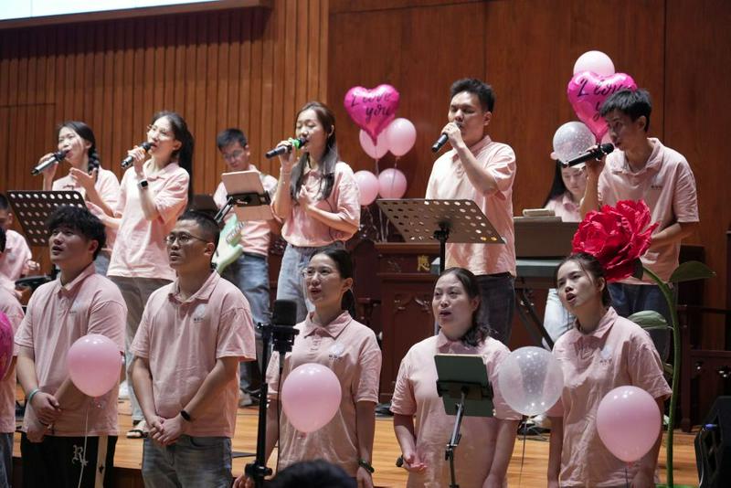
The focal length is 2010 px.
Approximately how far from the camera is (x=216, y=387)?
6.77 m

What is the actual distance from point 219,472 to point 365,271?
671cm

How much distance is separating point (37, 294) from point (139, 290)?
1.93 metres

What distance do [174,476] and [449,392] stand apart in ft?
4.29

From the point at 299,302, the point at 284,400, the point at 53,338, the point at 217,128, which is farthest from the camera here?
the point at 217,128

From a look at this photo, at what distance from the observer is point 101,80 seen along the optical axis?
55.6 feet

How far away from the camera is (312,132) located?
30.8ft

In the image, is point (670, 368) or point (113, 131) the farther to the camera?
point (113, 131)

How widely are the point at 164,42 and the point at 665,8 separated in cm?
515

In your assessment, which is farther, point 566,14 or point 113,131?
point 113,131

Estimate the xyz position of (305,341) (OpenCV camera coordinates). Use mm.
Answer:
(-207, 336, 6929)

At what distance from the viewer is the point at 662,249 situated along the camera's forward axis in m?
7.80

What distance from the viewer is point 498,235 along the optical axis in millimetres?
7732

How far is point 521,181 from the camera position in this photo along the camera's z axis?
13.7 meters

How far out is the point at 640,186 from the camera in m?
7.85

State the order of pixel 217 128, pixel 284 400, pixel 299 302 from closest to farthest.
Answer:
pixel 284 400 < pixel 299 302 < pixel 217 128

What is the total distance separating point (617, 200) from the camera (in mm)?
7919

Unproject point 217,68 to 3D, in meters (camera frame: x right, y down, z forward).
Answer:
(-1.19, -1.41, 16.13)

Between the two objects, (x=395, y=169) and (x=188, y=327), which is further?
(x=395, y=169)

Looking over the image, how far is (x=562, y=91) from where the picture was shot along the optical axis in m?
13.5

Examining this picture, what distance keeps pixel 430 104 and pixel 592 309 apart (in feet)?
26.6

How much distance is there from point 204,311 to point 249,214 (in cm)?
203

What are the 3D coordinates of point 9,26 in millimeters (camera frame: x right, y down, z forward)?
(-3067, -1870, 17293)
